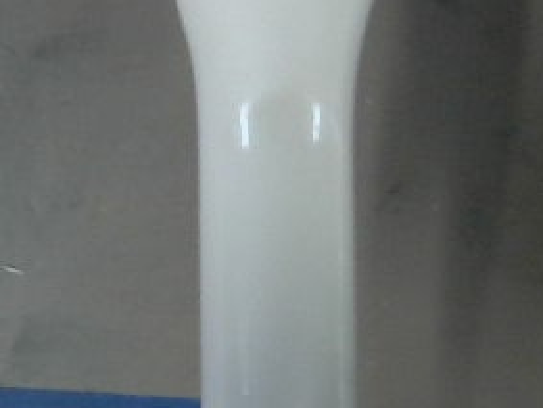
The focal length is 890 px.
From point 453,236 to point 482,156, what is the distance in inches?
0.86

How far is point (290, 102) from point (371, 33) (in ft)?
0.30

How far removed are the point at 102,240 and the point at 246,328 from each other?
10.2cm

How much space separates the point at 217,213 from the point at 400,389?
0.420 feet

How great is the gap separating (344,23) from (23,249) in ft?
0.41

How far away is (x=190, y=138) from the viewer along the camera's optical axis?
0.715 feet

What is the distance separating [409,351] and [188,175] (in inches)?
2.97

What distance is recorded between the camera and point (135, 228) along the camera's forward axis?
0.22 m

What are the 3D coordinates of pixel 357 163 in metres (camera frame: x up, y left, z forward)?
(0.010, -0.021, 0.222)

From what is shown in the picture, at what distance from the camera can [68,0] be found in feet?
0.68

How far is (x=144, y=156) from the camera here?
21.8 centimetres

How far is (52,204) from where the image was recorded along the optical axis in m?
0.22

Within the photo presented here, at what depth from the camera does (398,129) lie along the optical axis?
22.1cm

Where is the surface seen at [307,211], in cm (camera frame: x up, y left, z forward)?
(-0.1, -0.5, 13.0)

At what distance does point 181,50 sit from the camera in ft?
0.69

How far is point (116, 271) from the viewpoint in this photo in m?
0.23

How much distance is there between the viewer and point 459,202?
22.8 centimetres

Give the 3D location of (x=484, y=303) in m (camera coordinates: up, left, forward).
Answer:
(-0.026, -0.055, 0.237)
